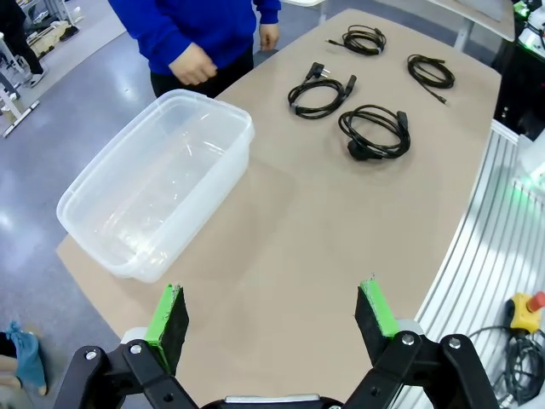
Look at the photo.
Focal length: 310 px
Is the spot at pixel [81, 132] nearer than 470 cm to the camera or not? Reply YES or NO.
YES

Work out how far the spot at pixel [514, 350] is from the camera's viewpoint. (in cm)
~46.7 cm

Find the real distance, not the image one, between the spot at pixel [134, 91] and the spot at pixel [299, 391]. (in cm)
~242.2 cm

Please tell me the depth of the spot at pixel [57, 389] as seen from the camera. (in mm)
~1109 mm

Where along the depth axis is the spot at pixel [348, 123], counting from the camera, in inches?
~23.9 in

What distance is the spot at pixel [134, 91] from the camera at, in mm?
~2163 mm

